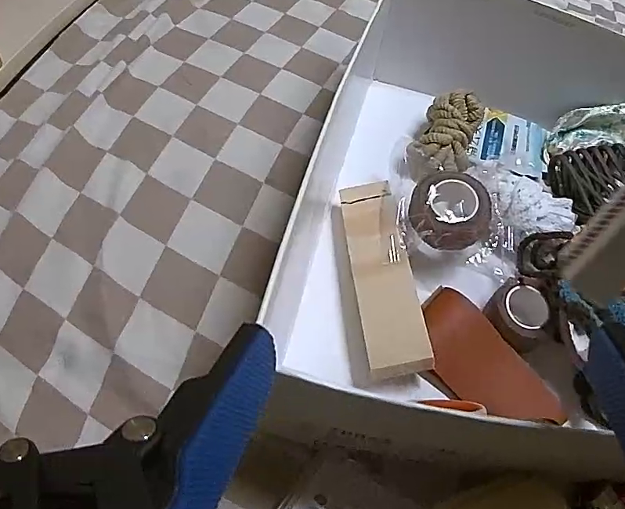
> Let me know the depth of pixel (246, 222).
30.3 centimetres.
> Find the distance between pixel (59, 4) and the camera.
38.2 centimetres.
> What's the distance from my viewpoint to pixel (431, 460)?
20.6 centimetres.
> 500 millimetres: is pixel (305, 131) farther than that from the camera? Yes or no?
No.
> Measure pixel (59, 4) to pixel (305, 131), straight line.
29.5 centimetres.
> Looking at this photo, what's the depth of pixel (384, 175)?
33.6 centimetres.
